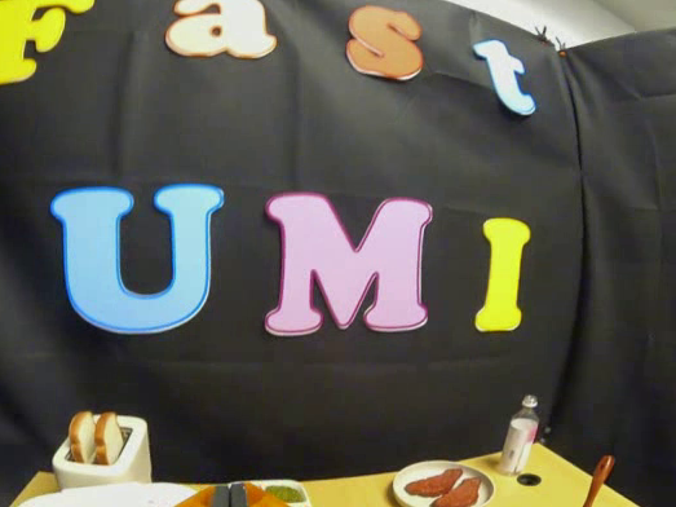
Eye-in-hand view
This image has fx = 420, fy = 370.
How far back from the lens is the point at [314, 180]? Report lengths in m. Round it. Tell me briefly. The camera depth at the point at [314, 180] is 0.81 metres.
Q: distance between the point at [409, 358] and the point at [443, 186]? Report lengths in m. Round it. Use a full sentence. The segment joining the point at [409, 358] and the point at [443, 186] has a length of 0.43 metres.
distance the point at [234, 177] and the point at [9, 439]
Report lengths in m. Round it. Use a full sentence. The straight-line distance between the point at [234, 177] and the point at [9, 439] is 0.78 metres.
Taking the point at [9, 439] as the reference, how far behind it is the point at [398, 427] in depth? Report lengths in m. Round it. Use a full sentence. Measured from the camera, the point at [398, 427] sits behind the point at [9, 439] by 0.30 metres.
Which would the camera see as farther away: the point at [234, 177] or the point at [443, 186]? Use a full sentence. Looking at the point at [234, 177] and the point at [443, 186], the one further back is the point at [443, 186].
